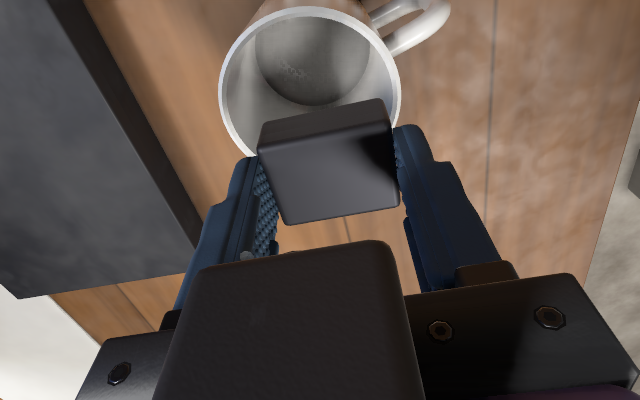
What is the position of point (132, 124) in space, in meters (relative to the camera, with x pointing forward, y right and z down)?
(0.275, -0.135, -0.054)

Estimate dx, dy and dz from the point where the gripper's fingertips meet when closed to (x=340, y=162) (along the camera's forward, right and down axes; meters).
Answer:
(-0.011, 0.003, -0.002)

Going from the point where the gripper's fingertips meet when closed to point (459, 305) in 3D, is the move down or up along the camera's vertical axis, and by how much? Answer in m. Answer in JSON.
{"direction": "down", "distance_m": 0.031}

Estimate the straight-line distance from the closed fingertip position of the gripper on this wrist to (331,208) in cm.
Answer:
1.6

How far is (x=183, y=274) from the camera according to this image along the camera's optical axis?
406mm

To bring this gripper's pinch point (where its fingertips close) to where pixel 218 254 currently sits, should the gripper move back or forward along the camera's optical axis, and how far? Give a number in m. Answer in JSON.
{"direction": "back", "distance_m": 0.049}

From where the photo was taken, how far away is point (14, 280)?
0.36 m

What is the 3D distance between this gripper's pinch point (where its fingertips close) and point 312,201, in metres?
0.01

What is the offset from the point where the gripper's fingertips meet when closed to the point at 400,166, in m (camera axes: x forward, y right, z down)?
(-0.026, 0.023, 0.001)

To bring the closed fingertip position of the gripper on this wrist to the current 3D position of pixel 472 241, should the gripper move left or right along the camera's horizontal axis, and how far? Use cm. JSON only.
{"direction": "right", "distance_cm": 3.2}

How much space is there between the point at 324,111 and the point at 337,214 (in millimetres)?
43

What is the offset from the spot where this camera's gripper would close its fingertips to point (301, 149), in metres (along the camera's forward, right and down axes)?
(-0.015, -0.012, -0.007)

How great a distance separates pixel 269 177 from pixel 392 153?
0.160 ft

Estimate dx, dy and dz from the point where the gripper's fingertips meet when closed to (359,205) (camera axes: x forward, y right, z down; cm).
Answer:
(0.2, 1.2, 1.5)

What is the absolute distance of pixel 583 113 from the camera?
11.57 inches

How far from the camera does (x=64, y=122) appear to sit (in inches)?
10.23

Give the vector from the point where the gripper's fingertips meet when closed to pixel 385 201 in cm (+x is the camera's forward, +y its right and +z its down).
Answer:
(0.1, 2.2, 1.3)

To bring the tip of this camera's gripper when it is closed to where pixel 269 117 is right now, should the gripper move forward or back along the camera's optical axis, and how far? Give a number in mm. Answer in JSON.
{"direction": "forward", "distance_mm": 87}

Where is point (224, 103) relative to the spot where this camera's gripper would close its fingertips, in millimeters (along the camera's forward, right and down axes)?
(30, -52, -35)

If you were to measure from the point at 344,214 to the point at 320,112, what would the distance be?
0.143 ft
